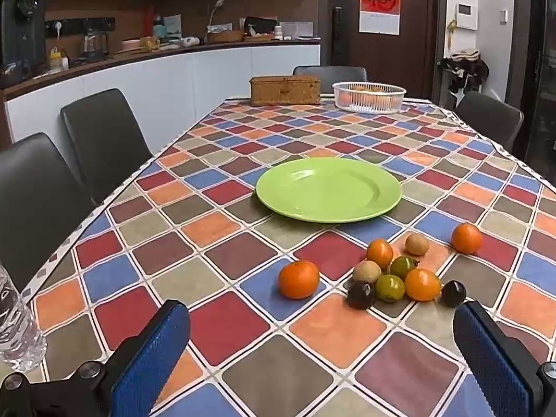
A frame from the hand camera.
To tow the dark round fruit at [454, 294] closer to the centre of the photo, which side of it should the rope be tied to, left or right? -> left
Does a push to the left in the image carry the orange fruit at [297, 277] toward or away from the dark round fruit at [454, 294]? -> away from
